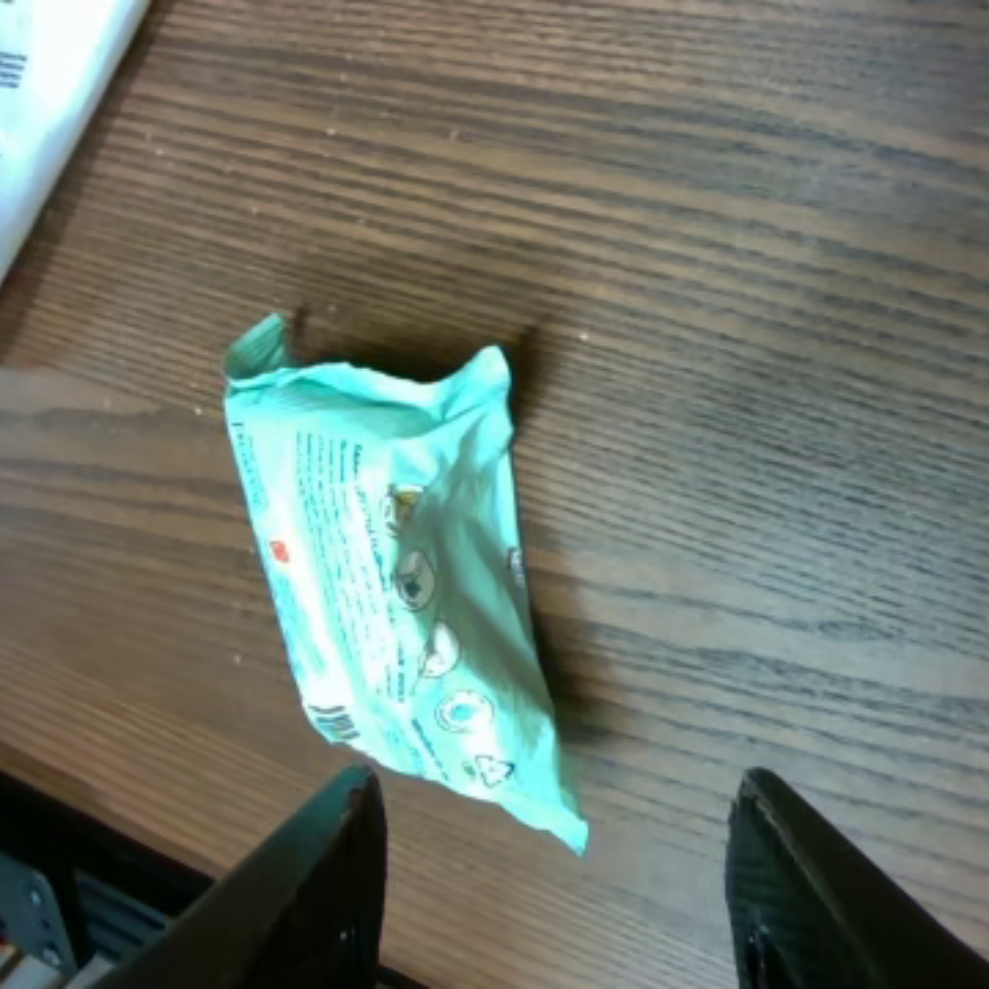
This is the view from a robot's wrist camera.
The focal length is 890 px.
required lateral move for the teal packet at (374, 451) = left
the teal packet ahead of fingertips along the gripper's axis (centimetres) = 8
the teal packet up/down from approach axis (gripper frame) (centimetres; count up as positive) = 1
